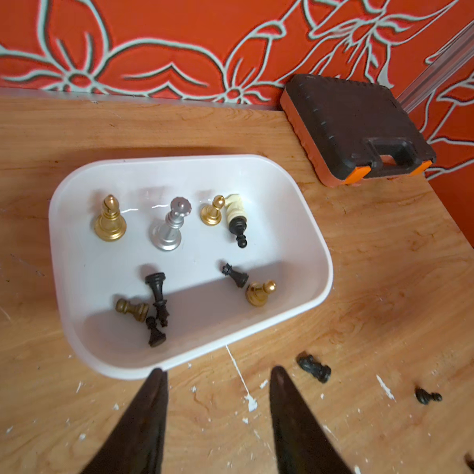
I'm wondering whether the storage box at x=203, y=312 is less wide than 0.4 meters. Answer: Yes
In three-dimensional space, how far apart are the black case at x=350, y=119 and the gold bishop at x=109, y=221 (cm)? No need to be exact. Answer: 41 centimeters or so.
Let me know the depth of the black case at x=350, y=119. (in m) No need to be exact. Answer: The black case at x=350, y=119 sits about 0.44 meters away.
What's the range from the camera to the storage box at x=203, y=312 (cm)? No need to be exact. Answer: Maybe 27 centimeters.
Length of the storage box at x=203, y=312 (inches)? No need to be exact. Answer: Approximately 10 inches.
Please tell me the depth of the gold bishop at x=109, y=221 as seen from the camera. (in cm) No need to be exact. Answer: Maybe 24 centimeters.
